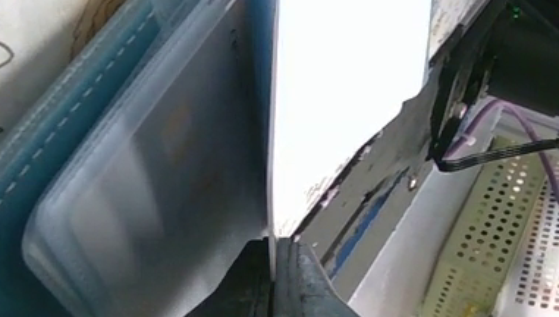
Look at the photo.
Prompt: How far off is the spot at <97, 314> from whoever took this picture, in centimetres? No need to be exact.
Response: 9 centimetres

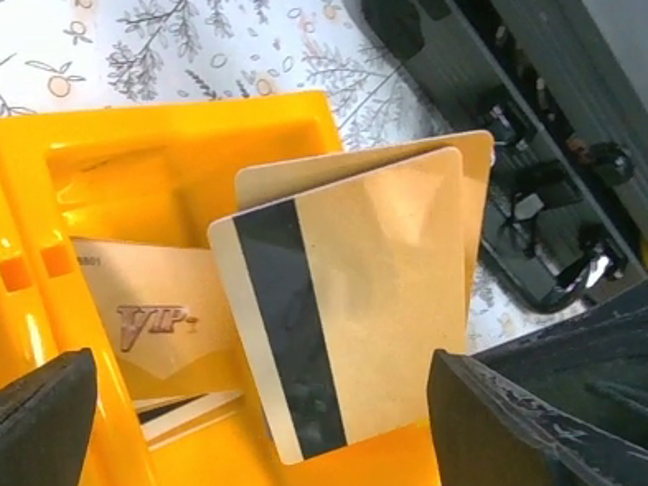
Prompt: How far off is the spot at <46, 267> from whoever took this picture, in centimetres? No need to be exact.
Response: 15 centimetres

